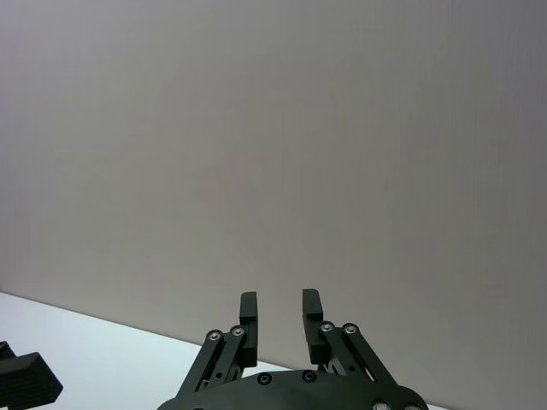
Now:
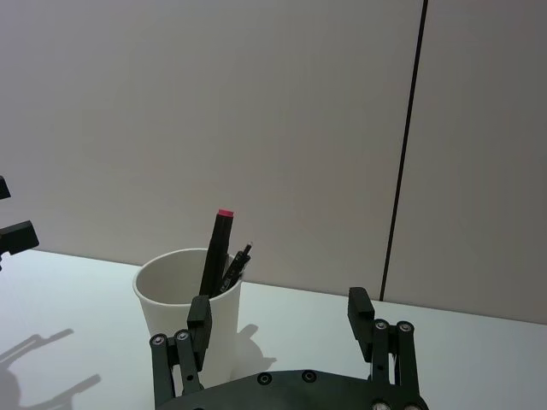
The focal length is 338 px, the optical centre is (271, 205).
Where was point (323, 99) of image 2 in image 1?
[464, 153]
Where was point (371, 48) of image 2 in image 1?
out of view
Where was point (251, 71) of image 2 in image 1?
[354, 126]
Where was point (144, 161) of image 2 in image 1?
[231, 238]
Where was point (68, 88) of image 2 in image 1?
[151, 165]
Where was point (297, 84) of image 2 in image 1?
[421, 137]
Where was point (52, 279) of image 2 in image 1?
[146, 368]
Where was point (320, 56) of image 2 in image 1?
[455, 95]
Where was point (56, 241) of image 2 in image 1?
[152, 318]
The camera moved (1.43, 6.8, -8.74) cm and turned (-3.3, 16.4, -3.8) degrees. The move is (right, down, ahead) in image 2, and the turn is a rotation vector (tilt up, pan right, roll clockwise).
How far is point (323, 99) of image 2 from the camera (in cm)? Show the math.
Same point in image 1: (464, 153)
Lens distortion: small
With the camera's turn undone = (464, 153) rotated by (3.3, -16.4, 3.8) degrees = (355, 148)
Shift in y = 148 - 99 = 49 px
Pixels from centre = 148 - 205 = -57 px
Depth = (focal length · move down - pixels from centre · move ahead) / shift = (338 · 6.8 - (-57) · (-8.74)) / 49 = (2298.4 - 498.18) / 49 = 1800.22 / 49 = 36.7 cm
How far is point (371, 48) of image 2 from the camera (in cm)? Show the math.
Same point in image 1: out of view, so can't triangulate
Depth by eye ≈ 33.6 cm
